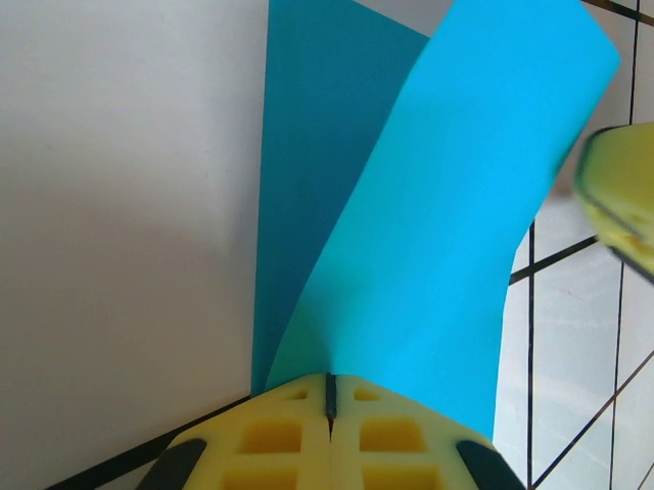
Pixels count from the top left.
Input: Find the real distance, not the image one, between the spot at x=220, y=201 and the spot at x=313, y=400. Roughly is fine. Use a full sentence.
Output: A string stretched from the spot at x=220, y=201 to the spot at x=313, y=400 would measure 4 cm.
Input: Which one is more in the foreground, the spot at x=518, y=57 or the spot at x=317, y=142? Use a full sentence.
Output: Between the spot at x=518, y=57 and the spot at x=317, y=142, the one closer to the camera is the spot at x=317, y=142.
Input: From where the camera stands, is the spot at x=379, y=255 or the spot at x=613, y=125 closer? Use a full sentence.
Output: In the comparison between the spot at x=379, y=255 and the spot at x=613, y=125, the closer to the camera is the spot at x=379, y=255.
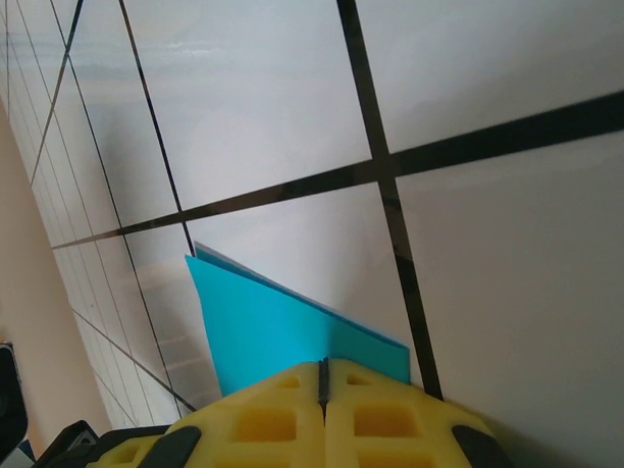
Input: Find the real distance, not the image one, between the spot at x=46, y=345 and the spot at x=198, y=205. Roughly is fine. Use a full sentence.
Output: A string stretched from the spot at x=46, y=345 to the spot at x=198, y=205 would measure 67 cm.
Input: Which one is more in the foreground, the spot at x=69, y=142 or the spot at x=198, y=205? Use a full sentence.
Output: Between the spot at x=69, y=142 and the spot at x=198, y=205, the one closer to the camera is the spot at x=198, y=205.
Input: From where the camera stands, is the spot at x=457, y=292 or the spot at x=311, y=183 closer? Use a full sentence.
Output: In the comparison between the spot at x=457, y=292 and the spot at x=311, y=183, the closer to the camera is the spot at x=457, y=292.
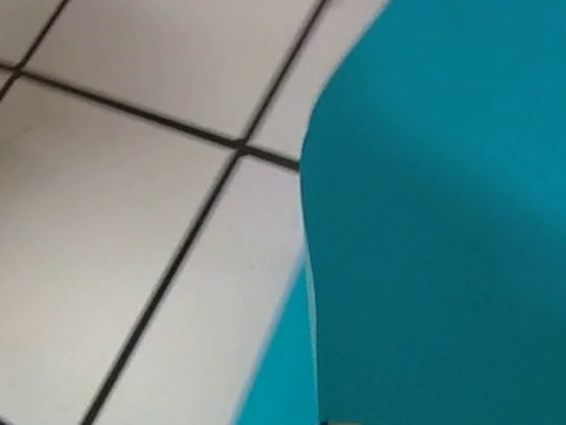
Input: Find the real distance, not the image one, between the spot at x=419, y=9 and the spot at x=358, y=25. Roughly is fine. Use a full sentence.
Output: A string stretched from the spot at x=419, y=9 to the spot at x=358, y=25 would measure 2 cm.
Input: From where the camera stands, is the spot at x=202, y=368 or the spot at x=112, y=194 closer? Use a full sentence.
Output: In the comparison between the spot at x=202, y=368 and the spot at x=112, y=194, the closer to the camera is the spot at x=202, y=368.
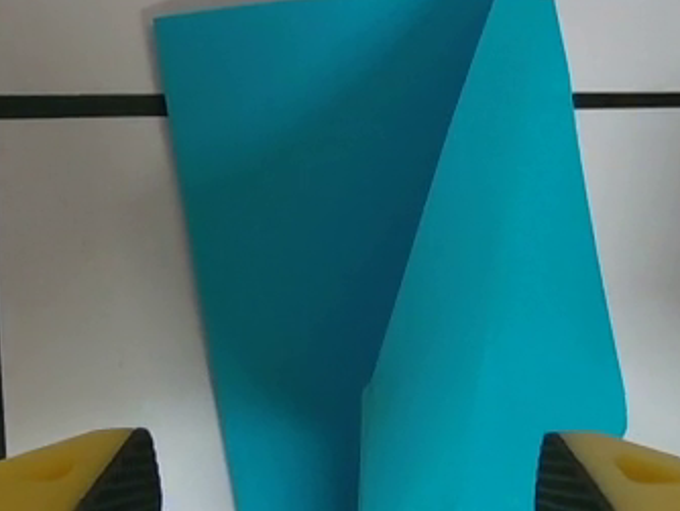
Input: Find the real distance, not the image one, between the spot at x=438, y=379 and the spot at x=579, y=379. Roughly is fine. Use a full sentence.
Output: A string stretched from the spot at x=438, y=379 to the spot at x=579, y=379 would measure 4 cm.
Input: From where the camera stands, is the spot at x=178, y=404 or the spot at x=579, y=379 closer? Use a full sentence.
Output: In the comparison between the spot at x=178, y=404 and the spot at x=579, y=379, the closer to the camera is the spot at x=178, y=404.
